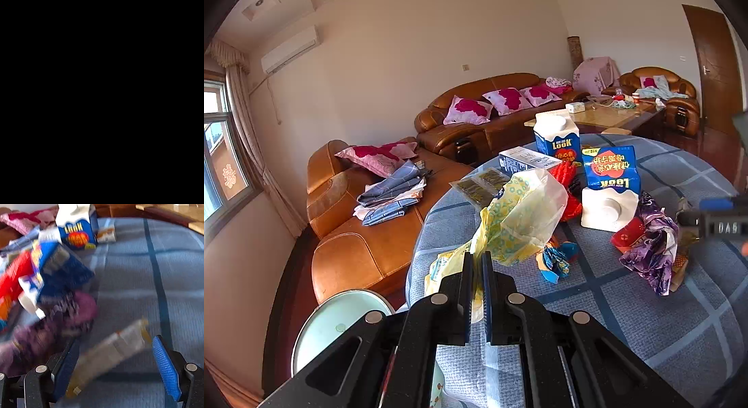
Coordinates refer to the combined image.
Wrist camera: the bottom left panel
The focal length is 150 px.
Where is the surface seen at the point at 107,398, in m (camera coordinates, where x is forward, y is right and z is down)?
(0.113, 0.004, 0.080)

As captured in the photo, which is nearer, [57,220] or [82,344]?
[82,344]

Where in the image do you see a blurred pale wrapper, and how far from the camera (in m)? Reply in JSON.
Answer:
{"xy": [116, 348], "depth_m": 0.134}

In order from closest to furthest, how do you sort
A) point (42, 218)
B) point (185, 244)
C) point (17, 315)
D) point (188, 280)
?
point (188, 280)
point (17, 315)
point (185, 244)
point (42, 218)

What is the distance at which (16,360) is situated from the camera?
0.102 m

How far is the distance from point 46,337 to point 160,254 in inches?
8.61

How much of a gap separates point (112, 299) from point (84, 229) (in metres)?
0.171

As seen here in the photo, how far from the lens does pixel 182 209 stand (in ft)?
3.110

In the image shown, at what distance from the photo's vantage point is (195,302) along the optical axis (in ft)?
0.512

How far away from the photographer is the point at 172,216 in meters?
0.850

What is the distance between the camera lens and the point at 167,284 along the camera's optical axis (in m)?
0.187

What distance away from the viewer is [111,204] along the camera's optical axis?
152.9 centimetres

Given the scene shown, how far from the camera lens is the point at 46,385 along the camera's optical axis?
6.8cm

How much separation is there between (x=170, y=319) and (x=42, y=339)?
5.13 inches

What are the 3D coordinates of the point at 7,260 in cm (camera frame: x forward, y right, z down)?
(33.5, -25.6, -11.7)

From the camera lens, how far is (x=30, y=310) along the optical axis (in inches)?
6.58

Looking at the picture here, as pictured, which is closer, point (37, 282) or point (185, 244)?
point (37, 282)

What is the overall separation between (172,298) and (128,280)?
67mm
